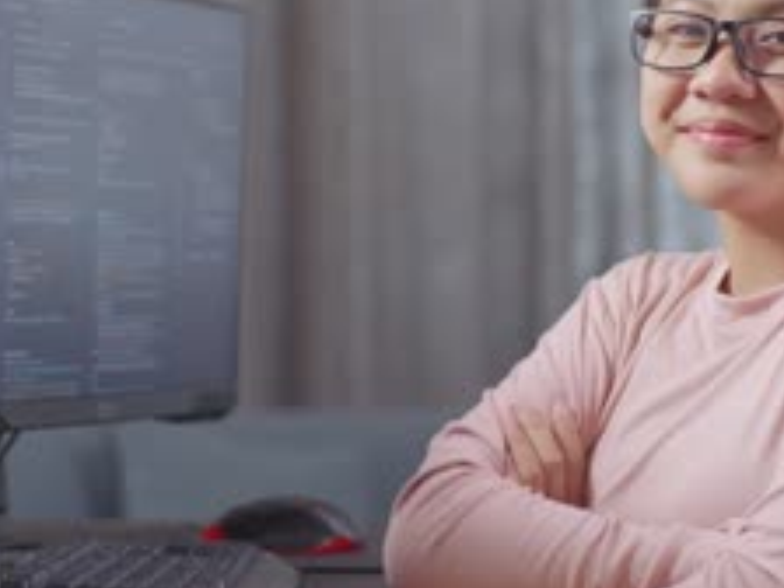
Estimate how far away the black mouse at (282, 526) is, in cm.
179.1
